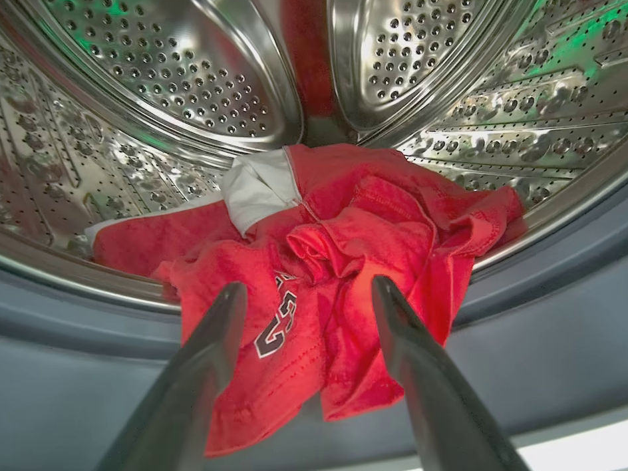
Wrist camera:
Q1. Range to point (233,419) (metres)? A rough figure will do. Leave out the unit.
A1. 0.13

Q2. Compared with the clothes located at (358,249), is point (425,361) closer to the camera?
A2. yes

Q3. Q: distance between point (336,413) and the clothes located at (358,249) (metres)? A rough figure will do. Leave out the unit.
A3. 0.07

Q4. Note to self: check how much farther point (163,227) is from the camera than point (336,413). [metres] A rough figure will do. Leave out the unit.
A4. 0.11

Q5. Could you estimate how far point (374,350) is from the camera (metres)? A rough figure will do. Leave out the unit.
A5. 0.15

